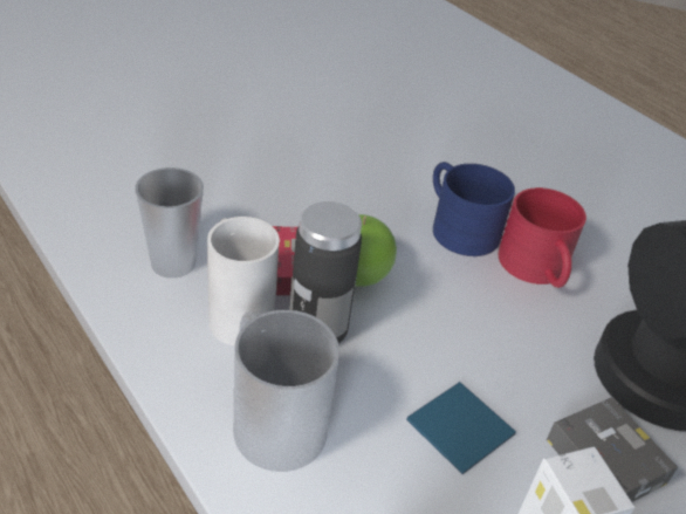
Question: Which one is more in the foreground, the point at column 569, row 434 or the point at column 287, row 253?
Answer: point at column 569, row 434

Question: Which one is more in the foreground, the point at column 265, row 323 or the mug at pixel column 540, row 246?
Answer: point at column 265, row 323

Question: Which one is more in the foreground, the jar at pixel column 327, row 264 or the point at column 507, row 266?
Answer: jar at pixel column 327, row 264

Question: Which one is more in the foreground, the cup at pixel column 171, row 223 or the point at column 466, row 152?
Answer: cup at pixel column 171, row 223

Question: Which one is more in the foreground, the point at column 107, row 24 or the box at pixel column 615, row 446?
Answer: box at pixel column 615, row 446

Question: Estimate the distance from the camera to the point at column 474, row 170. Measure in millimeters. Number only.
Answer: 960

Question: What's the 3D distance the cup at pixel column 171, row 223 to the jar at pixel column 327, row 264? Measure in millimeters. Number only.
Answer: 183

